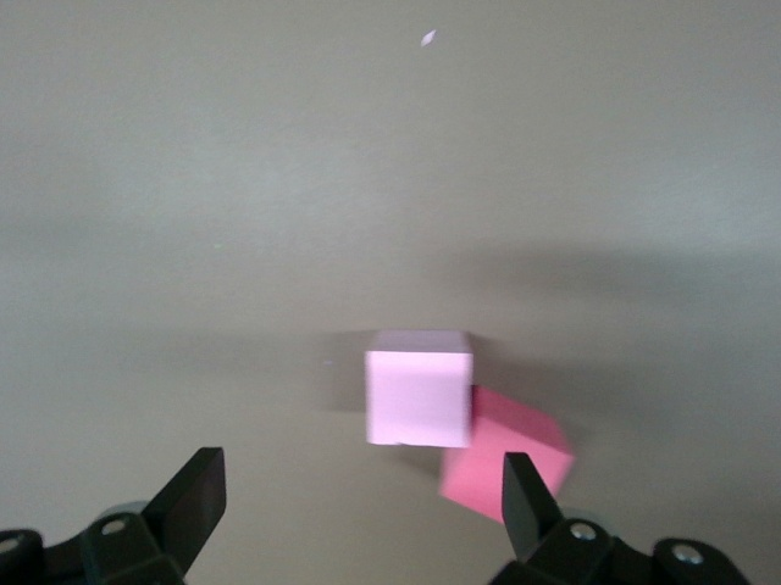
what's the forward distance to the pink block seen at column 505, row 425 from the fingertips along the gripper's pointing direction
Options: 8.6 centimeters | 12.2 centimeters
12.2 centimeters

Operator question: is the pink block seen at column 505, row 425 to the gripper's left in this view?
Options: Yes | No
No

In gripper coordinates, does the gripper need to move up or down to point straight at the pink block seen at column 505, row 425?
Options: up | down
down

